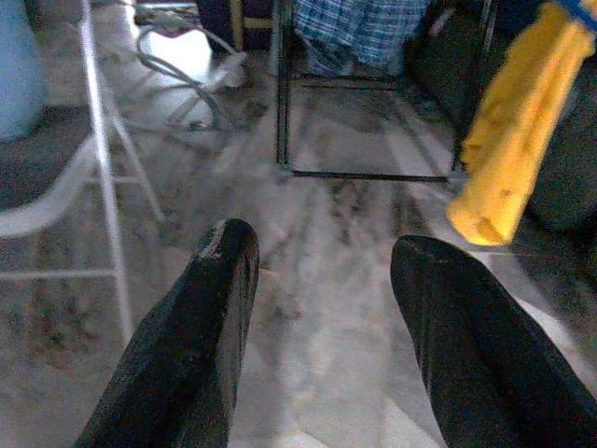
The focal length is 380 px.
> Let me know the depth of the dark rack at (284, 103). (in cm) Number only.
104.4
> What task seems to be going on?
The gripper seems to be moving around a room near a rack with cloths on it, perhaps to handle laundry.
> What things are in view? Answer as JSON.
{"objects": ["gripper fingers", "yellow cloth", "dark metal rack", "checkered cloth", "pale cable", "white-framed stand", "blue object", "floor"]}
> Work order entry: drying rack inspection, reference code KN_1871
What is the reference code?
The reference code is KN_1871.
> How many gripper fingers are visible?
Two fingers
